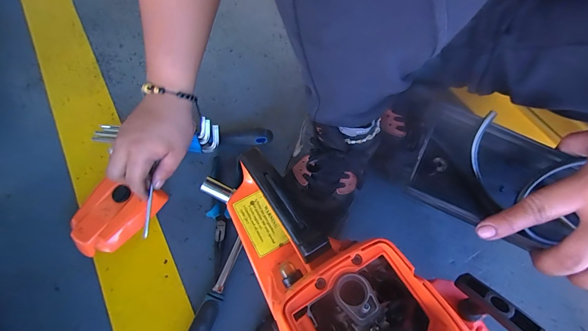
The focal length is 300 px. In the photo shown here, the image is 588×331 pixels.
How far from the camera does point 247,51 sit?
0.620 metres

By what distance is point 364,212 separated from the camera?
46.6cm

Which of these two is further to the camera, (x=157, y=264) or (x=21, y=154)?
(x=21, y=154)

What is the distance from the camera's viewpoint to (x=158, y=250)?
0.449 meters

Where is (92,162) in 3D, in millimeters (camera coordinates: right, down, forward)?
(-343, -5, 503)

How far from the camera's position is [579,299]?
42.1cm

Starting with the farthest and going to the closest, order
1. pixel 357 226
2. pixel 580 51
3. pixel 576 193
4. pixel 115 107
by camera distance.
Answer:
pixel 115 107 > pixel 357 226 > pixel 580 51 > pixel 576 193

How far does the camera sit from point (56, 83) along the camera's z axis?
0.565m

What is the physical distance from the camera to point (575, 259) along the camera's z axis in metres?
0.208

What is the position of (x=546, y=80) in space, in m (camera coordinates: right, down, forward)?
(0.254, -0.086, 0.299)

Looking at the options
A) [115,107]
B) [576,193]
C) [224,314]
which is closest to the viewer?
[576,193]

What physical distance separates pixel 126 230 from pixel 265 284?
0.236 m

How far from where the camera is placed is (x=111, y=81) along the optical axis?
57.9cm

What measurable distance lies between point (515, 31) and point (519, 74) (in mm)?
44

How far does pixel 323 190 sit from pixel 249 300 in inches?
7.34

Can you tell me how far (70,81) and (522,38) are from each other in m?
0.719

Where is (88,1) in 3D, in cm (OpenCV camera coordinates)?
(-46.1, -36.8, 66.4)

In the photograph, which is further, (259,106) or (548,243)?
(259,106)

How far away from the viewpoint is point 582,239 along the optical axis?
20.8cm

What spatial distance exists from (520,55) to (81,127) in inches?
25.36

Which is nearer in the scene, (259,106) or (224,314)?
(224,314)

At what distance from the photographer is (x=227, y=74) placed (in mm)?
590

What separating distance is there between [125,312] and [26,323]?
0.118 m
